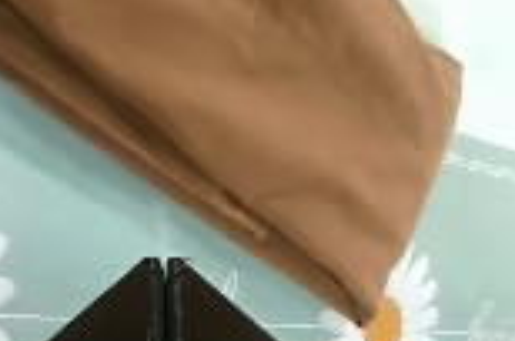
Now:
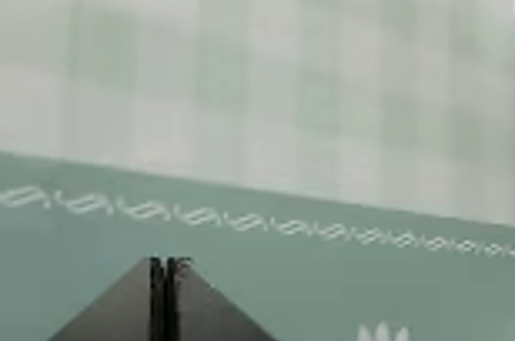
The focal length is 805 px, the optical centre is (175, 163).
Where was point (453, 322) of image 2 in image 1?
[458, 237]
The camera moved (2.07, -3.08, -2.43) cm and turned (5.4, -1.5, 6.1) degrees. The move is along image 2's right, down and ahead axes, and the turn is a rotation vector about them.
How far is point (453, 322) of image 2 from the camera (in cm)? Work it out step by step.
Same point in image 1: (458, 237)
Lens distortion: small
With the camera's turn undone = (458, 237) rotated by (-5.4, 1.5, -6.1) degrees = (496, 283)
Parallax in x = 496 - 453 = 43 px
Pixels from centre = 496 - 175 = 321 px
Depth = (focal length * move right - pixels from centre * move ahead) / parallax = (805 * 2.07 - 321 * (-2.43)) / 43 = (1666.35 - (-780.03)) / 43 = 2446.38 / 43 = 56.9 cm
